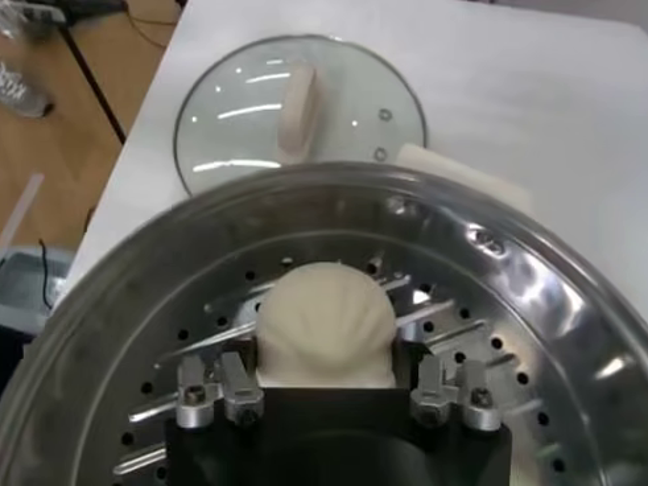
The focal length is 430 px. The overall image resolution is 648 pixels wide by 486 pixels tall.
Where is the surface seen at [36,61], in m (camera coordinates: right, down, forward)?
(-1.053, -0.664, 1.519)

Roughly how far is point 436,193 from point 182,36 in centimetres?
47.4

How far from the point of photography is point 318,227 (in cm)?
26.9

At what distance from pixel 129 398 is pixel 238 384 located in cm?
13.0

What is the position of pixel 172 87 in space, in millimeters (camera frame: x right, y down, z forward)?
(-185, -189, 517)

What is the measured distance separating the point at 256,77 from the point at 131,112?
1.08 meters

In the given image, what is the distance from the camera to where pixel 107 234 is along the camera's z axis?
444 mm

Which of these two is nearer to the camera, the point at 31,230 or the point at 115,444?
the point at 115,444

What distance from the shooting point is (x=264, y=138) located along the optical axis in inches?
19.22

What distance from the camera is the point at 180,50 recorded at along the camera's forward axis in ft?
1.77

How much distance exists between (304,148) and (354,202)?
22.0 cm

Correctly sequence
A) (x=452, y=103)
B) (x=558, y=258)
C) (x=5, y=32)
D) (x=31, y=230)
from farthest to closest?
1. (x=5, y=32)
2. (x=31, y=230)
3. (x=452, y=103)
4. (x=558, y=258)

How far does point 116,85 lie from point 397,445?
1.64m

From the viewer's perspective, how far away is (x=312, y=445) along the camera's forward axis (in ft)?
0.44

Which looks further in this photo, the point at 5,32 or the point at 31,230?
the point at 5,32

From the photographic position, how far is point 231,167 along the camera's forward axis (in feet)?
1.55

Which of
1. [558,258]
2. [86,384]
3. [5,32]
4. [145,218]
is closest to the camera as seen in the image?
[558,258]

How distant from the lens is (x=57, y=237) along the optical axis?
4.115 ft

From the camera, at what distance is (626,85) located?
0.54 metres

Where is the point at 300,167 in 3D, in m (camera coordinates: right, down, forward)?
(-0.013, -0.039, 0.224)

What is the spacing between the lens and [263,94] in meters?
0.51

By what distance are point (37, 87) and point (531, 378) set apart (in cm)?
169.3
